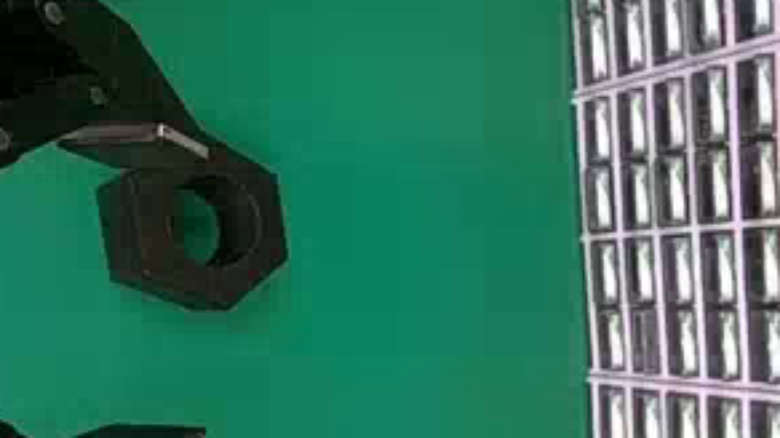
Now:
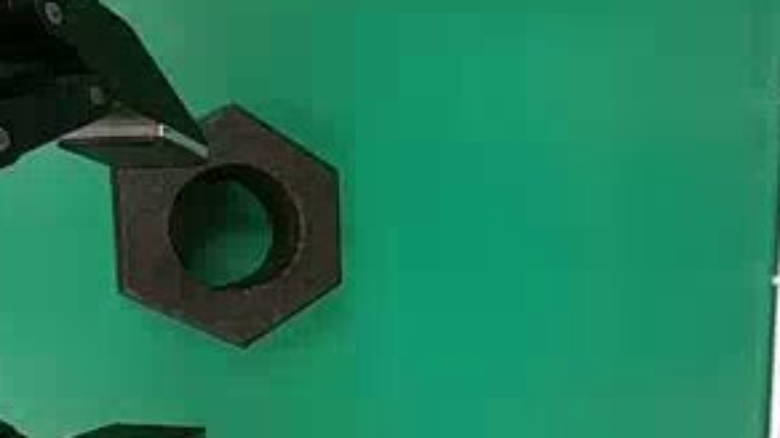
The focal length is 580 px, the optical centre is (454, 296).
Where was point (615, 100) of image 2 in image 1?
[453, 110]
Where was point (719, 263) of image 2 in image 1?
[541, 228]
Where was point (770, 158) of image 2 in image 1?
[568, 147]
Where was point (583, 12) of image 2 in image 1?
[423, 44]
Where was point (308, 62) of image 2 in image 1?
[229, 94]
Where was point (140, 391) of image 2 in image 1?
[132, 359]
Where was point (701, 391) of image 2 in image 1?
[539, 325]
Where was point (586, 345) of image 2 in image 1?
[454, 298]
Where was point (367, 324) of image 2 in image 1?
[294, 293]
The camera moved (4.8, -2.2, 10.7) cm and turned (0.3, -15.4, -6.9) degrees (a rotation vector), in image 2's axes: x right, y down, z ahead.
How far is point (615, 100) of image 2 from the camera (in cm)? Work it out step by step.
Same point in image 1: (453, 110)
Lens distortion: small
Without the rotation = (453, 110) rotated by (-0.3, 15.4, 6.9) degrees = (636, 117)
Parallax in x = 636 − 615 = 21 px
Pixels from centre = 636 − 454 = 182 px
Depth = (focal length × move right − pixels from centre × move ahead) ÷ parallax = (580 × 4.8 − 182 × 10.7) ÷ 21 = (2784 − 1947.4) ÷ 21 = 836.6 ÷ 21 = 39.8 cm
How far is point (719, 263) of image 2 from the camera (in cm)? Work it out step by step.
Same point in image 1: (541, 228)
Lens distortion: small
Without the rotation = (541, 228) rotated by (-0.3, 15.4, 6.9) degrees = (719, 247)
Parallax in y = 247 − 263 = -16 px
Pixels from centre = 247 − 296 = -49 px
Depth = (focal length × move down − pixels from centre × move ahead) ÷ parallax = (580 × (-2.2) − (-49) × 10.7) ÷ (-16) = (-1276 − (-524.3)) ÷ (-16) = -751.7 ÷ (-16) = 47.0 cm
